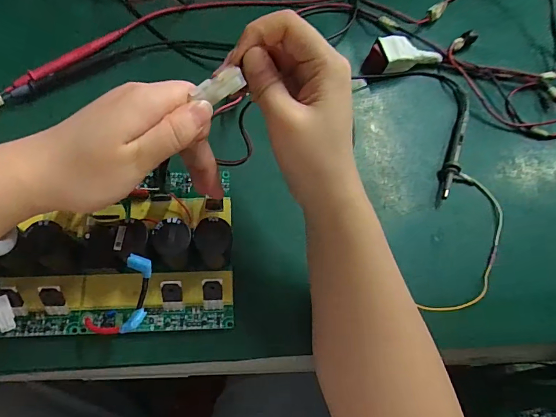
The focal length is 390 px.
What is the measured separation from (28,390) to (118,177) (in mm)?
422

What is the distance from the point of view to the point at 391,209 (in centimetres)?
37.3

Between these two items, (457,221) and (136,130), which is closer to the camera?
(136,130)

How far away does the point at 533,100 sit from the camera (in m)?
0.44

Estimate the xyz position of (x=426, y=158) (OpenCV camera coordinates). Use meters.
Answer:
(0.143, -0.048, 0.397)

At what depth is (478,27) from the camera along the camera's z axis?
45.8cm

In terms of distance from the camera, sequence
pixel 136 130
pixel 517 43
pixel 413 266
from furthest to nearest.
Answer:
pixel 517 43, pixel 413 266, pixel 136 130

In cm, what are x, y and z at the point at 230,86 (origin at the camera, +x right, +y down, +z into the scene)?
(-2.9, -7.4, 23.6)

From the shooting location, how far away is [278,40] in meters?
0.24

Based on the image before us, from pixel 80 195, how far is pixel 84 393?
46.0cm

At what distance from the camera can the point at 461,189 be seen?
15.15 inches

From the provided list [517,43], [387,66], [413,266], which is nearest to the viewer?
[413,266]

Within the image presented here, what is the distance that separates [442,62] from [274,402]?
16.69 inches

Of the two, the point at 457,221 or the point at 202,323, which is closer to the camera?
the point at 202,323

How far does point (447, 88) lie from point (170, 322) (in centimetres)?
36.3

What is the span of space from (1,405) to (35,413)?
38mm

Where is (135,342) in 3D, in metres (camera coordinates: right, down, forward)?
(-0.114, 0.107, 0.305)

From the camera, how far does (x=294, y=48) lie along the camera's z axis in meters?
0.24

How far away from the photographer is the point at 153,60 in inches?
15.71

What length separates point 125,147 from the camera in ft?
0.67

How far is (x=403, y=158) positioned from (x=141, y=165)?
0.27m

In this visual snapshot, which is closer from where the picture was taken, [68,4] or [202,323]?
[202,323]

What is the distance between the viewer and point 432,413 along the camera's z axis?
27.1cm
